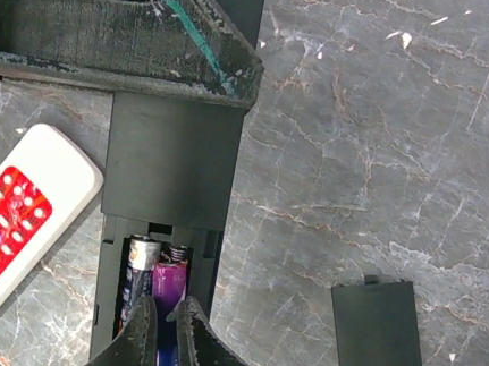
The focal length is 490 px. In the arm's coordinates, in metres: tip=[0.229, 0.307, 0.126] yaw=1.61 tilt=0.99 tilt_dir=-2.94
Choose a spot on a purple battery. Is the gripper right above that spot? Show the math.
Purple battery: pixel (168, 272)
Going straight down, the gripper lands at: (225, 298)
Gap right in the picture ≈ 0.000 m
Gap up in the picture ≈ 0.010 m
Picture right, in the arm's axes = (cos(yaw), sin(yaw)) = (cos(1.61), sin(1.61)) = (-0.039, 0.999)
Picture up, in the arm's axes = (-sin(yaw), cos(yaw)) = (-0.999, -0.039)
Move = gap right × picture right + gap up × picture up = 0.000 × (-0.039, 0.999) + 0.010 × (-0.999, -0.039) = (-0.010, 0.000) m
New position = tip + move = (0.229, 0.307) + (-0.010, 0.000) = (0.219, 0.307) m
Length of the move = √((-0.010)² + 0.000²) = 0.010 m
Lined up (within 0.02 m)? 0.010 < 0.02, so yes
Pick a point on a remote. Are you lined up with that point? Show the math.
Remote: pixel (41, 187)
Going straight down, the gripper lands at: (225, 298)
Gap right in the picture ≈ -0.102 m
Gap up in the picture ≈ 0.063 m
Picture right, in the arm's axes = (cos(yaw), sin(yaw)) = (cos(1.61), sin(1.61)) = (-0.039, 0.999)
Picture up, in the arm's axes = (-sin(yaw), cos(yaw)) = (-0.999, -0.039)
Move = gap right × picture right + gap up × picture up = -0.102 × (-0.039, 0.999) + 0.063 × (-0.999, -0.039) = (-0.059, -0.104) m
New position = tip + move = (0.229, 0.307) + (-0.059, -0.104) = (0.170, 0.203) m
Length of the move = √((-0.059)² + (-0.104)²) = 0.120 m
Lined up (within 0.02 m)? 0.120 ≥ 0.02, so no
